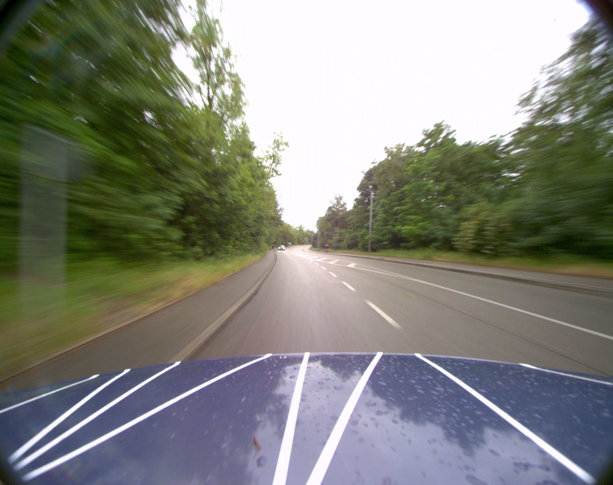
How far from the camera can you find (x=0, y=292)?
3679mm

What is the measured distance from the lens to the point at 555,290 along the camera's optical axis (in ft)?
20.9

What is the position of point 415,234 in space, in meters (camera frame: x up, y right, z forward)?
(1.02, 10.42, 20.76)

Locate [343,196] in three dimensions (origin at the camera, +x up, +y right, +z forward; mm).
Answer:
(13842, 10118, 61308)

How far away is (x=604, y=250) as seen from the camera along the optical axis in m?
9.14

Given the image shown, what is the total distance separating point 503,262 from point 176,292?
592 inches

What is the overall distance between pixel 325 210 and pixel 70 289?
2737 inches

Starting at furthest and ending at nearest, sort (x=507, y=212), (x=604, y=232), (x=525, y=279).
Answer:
1. (x=507, y=212)
2. (x=604, y=232)
3. (x=525, y=279)

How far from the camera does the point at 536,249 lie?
436 inches

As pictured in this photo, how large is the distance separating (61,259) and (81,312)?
3.36 m

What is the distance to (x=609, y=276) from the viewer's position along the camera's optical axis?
754 cm

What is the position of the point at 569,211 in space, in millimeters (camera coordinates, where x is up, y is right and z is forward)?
(1555, 12168, 9998)

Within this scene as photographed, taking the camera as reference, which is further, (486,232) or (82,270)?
(486,232)

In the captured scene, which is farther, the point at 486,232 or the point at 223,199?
the point at 486,232

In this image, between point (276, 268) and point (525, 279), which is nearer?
point (525, 279)

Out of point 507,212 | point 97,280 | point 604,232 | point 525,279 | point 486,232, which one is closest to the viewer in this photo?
point 97,280

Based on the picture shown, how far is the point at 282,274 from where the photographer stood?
38.3 ft

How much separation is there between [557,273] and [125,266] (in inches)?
635

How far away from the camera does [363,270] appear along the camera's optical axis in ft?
40.4

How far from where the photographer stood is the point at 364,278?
958cm

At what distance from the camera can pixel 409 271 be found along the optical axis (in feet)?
38.2

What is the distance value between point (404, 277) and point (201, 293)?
8.13 meters

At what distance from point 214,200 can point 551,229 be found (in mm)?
15080
